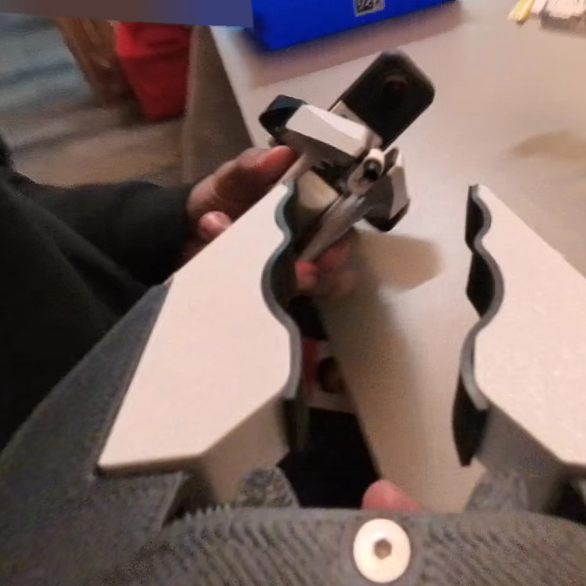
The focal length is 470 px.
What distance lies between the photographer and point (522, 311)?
8.1cm

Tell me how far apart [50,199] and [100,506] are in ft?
1.03

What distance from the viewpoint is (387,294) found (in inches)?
11.69

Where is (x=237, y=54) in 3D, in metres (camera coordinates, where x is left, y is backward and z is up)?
(0.064, -0.552, 0.292)

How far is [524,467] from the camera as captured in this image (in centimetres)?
6.6

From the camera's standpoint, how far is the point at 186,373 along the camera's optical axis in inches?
3.20

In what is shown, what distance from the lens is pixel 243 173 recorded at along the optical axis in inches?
9.34

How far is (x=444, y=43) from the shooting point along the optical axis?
0.48 metres

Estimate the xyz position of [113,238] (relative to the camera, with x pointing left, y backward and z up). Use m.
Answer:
(0.109, -0.323, 0.039)

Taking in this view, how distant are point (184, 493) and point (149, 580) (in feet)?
0.04

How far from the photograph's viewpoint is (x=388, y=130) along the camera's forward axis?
28.6 centimetres

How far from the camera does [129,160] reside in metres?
1.75

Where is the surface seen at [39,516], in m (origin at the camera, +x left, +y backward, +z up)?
(0.029, -0.068, -0.025)

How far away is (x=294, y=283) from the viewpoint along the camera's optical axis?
114 mm
